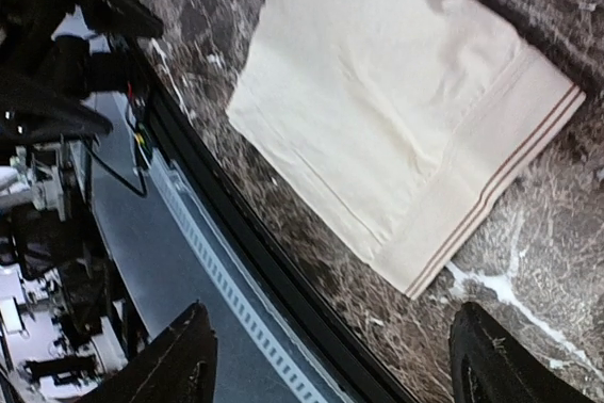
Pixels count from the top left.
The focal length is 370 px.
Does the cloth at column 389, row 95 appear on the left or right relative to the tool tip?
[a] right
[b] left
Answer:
a
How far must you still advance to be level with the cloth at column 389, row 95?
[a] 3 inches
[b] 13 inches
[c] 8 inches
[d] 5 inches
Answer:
d
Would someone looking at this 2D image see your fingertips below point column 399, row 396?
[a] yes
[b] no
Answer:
b
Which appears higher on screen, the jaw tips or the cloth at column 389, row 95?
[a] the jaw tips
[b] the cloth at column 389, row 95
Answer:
b
